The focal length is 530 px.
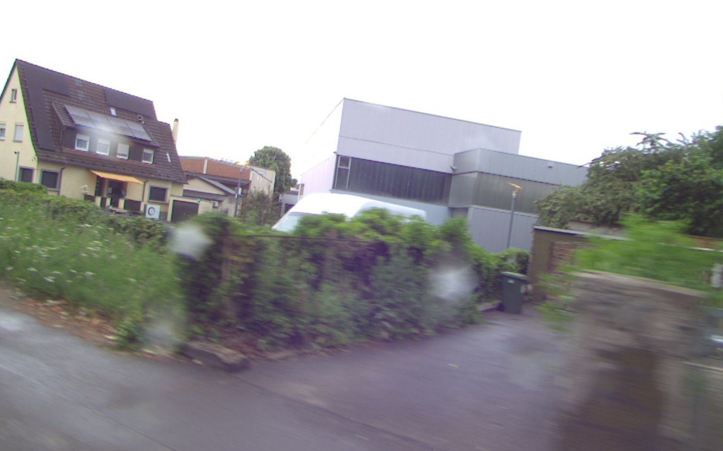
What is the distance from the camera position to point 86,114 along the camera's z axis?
42764 mm

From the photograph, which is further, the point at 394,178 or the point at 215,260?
the point at 394,178

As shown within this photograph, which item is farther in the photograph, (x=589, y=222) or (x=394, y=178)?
(x=394, y=178)

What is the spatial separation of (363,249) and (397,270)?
0.62 m

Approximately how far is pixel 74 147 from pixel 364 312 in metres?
40.7

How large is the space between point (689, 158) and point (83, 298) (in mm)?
27103

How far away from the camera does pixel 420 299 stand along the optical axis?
8728mm

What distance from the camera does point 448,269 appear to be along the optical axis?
35.9 ft

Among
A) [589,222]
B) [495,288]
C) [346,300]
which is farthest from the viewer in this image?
[589,222]

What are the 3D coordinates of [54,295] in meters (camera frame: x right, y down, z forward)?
(-3.82, 0.84, 6.53)

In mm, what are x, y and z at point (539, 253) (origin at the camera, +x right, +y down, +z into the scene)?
(5810, 884, 17470)

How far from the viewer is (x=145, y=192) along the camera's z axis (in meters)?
46.0

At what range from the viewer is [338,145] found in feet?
153

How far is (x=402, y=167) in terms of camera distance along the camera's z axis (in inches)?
1889

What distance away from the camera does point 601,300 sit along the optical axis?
3.38 metres

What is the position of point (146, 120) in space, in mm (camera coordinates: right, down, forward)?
(-19880, -9312, 48928)

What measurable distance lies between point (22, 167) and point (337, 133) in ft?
81.5

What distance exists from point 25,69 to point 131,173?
10430 millimetres

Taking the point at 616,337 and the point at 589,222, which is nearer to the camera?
the point at 616,337

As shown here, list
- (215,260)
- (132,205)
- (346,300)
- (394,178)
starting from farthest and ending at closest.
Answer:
(394,178) → (132,205) → (346,300) → (215,260)

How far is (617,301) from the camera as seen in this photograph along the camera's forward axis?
3.31m

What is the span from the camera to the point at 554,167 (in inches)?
1767

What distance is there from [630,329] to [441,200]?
45943 millimetres
